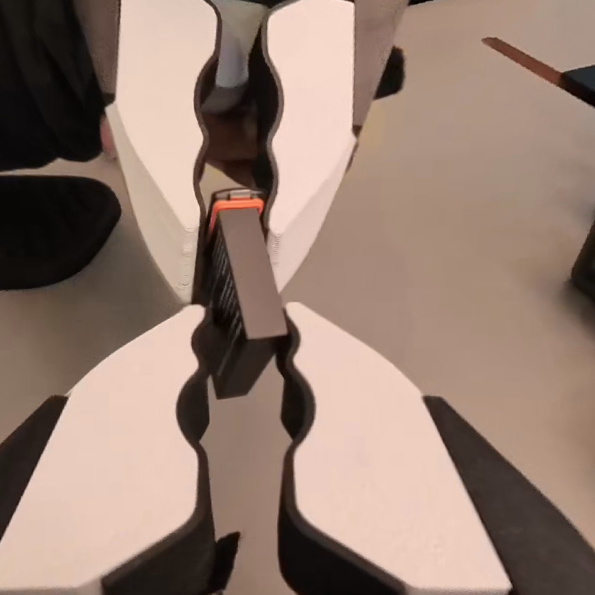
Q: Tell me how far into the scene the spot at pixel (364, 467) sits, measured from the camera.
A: 0.079 m
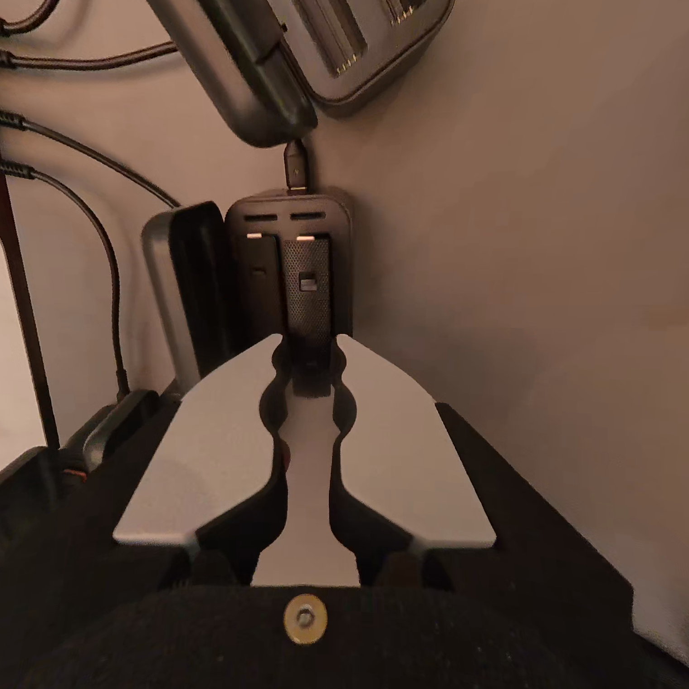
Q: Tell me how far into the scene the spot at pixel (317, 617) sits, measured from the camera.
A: 0.048 m
